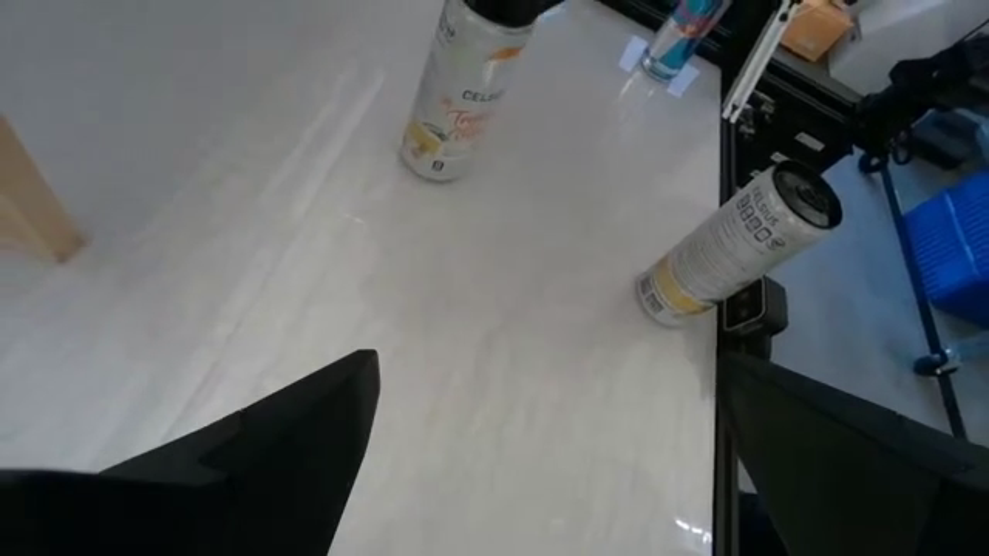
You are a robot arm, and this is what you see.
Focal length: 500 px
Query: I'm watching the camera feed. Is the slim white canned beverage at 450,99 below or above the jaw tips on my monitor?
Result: In the picture, the slim white canned beverage at 450,99 is above the jaw tips.
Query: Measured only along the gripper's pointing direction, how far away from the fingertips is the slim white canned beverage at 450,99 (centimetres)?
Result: Estimated 27.2cm.
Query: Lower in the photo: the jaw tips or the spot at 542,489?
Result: In the photo, the spot at 542,489 appears lower than the jaw tips.
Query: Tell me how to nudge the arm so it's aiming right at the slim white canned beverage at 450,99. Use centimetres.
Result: Translate 4.5cm to the left and 5.7cm up.
